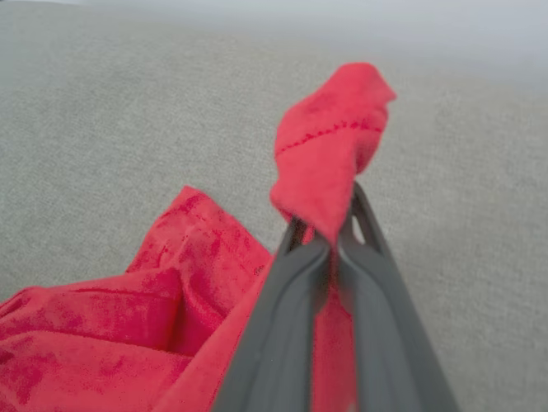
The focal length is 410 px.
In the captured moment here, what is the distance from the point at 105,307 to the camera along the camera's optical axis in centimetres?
22.1

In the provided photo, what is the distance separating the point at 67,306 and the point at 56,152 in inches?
7.21

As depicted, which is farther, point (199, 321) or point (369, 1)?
point (369, 1)

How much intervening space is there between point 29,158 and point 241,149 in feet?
0.597

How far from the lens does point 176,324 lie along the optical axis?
23.8 cm

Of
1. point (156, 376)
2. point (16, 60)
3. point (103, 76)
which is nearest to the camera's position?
point (156, 376)

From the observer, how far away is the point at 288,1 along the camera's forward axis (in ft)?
1.795

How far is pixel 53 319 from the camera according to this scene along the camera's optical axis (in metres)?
0.216

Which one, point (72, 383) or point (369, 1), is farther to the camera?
point (369, 1)

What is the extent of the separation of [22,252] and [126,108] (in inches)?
5.61

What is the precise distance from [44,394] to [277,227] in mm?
148

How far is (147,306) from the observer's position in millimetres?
227

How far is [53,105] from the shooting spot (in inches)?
15.42

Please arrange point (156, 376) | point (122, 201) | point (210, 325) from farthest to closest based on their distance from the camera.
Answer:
1. point (122, 201)
2. point (210, 325)
3. point (156, 376)

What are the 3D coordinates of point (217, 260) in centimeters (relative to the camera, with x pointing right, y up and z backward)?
(-3.5, -3.4, -26.4)

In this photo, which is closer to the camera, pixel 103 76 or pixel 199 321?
pixel 199 321

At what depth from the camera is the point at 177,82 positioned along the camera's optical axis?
0.382 metres

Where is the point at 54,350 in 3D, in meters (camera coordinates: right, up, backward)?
(-0.105, -0.069, -0.213)

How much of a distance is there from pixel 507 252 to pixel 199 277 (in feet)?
0.621

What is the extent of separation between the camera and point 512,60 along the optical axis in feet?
1.519

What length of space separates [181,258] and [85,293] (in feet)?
0.178

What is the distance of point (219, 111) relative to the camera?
0.349m

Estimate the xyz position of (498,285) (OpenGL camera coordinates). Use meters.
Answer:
(0.132, -0.047, -0.226)
